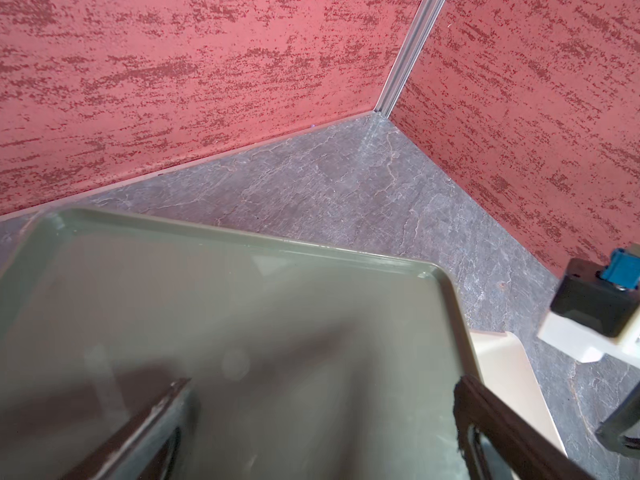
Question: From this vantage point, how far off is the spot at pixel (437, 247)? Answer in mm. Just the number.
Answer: 480

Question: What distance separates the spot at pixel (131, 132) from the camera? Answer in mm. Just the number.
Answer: 360

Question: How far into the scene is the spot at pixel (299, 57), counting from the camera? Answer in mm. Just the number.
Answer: 449

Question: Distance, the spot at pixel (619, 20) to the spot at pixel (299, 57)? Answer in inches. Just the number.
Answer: 19.1

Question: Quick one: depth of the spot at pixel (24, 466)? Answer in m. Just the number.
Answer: 0.085

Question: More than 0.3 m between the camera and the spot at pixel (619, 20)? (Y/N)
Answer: Y

